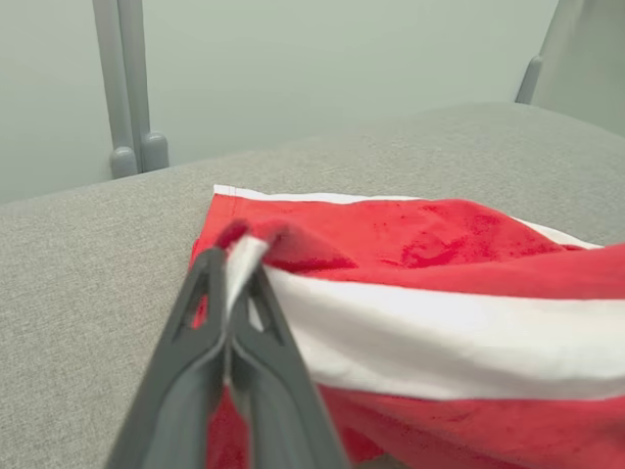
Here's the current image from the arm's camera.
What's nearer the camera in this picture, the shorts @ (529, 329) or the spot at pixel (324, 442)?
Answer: The spot at pixel (324, 442).
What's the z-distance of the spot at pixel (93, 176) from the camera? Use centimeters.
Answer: About 67.5 cm.
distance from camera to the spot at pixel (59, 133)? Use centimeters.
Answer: About 61.4 cm.
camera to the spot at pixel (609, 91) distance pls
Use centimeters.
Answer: About 184.2 cm.
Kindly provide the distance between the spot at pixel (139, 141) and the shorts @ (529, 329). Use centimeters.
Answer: About 66.3 cm.
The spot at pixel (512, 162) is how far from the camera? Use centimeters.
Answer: About 48.9 cm.
